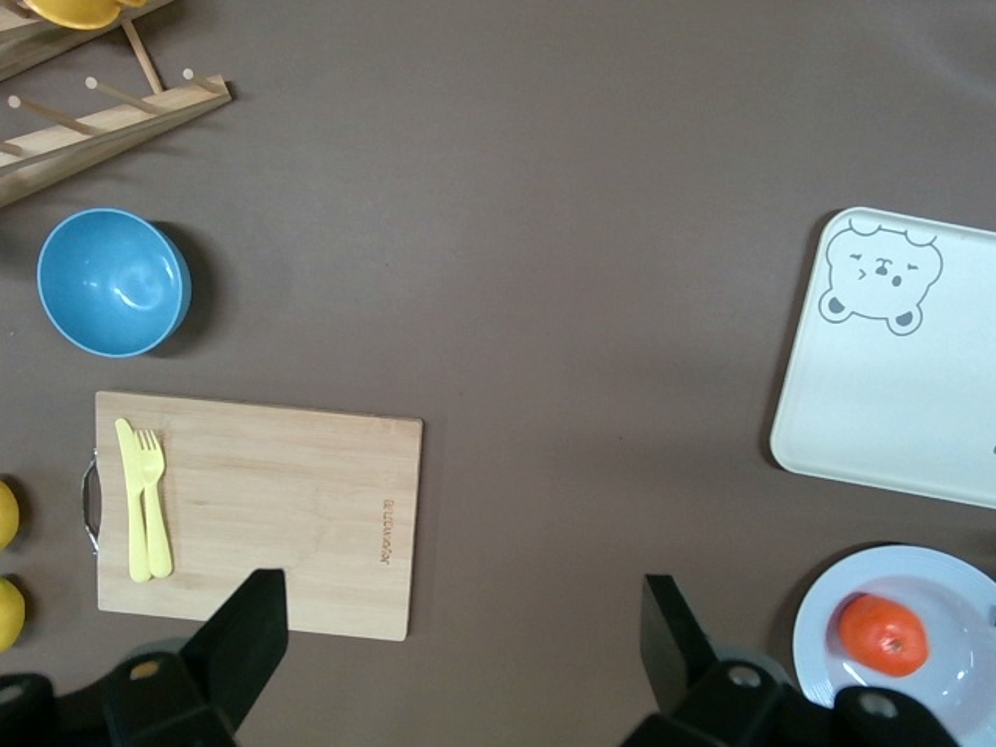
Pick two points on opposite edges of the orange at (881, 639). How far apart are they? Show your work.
Actual span ≈ 6.9 cm
Edges: (871, 666), (897, 603)
Span in the image = √((897 − 871)² + (666 − 603)²) = 68 px
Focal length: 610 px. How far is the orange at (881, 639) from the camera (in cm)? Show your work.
Depth = focal length × actual span ÷ span in the image = 610 × 6.9 ÷ 68 = 61.9 cm
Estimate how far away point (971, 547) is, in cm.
62.8
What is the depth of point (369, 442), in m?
0.604
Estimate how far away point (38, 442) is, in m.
0.622
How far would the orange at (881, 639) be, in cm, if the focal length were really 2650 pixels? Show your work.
Depth = focal length × actual span ÷ span in the image = 2650 × 6.9 ÷ 68 = 268.9 cm
